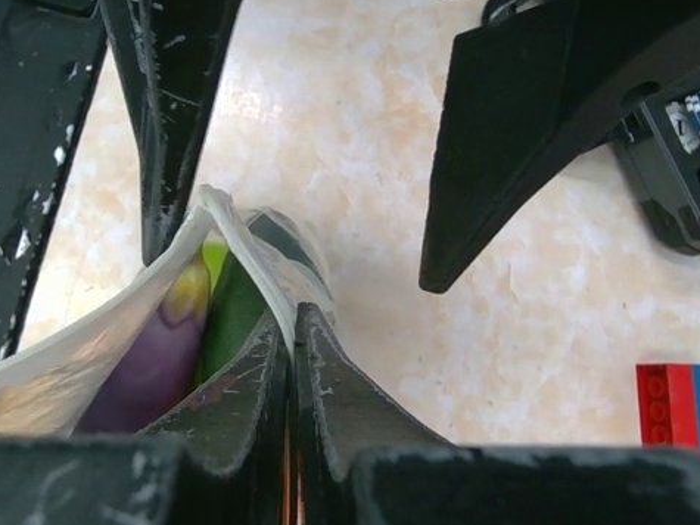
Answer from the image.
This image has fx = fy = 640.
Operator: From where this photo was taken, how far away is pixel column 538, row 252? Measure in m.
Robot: about 0.467 meters
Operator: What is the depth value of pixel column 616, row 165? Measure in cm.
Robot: about 49.6 centimeters
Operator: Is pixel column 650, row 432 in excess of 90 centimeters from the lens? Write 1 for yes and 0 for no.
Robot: 0
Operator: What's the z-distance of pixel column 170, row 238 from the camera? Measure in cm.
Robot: about 14.8 centimeters
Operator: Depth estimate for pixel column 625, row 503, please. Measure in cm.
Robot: about 3.4 centimeters
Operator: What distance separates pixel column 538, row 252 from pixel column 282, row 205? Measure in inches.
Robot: about 7.4 inches
